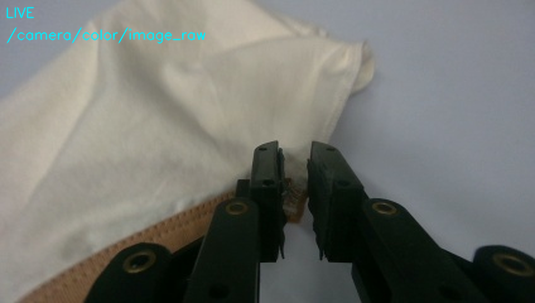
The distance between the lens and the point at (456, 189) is 12.9 centimetres.
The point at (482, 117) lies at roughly 14.5 centimetres from the camera.
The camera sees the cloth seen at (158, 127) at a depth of 13.1 centimetres.
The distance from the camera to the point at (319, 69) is 14.5 centimetres.
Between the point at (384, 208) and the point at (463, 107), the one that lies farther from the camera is the point at (463, 107).
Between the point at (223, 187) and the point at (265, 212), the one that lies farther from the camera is the point at (223, 187).
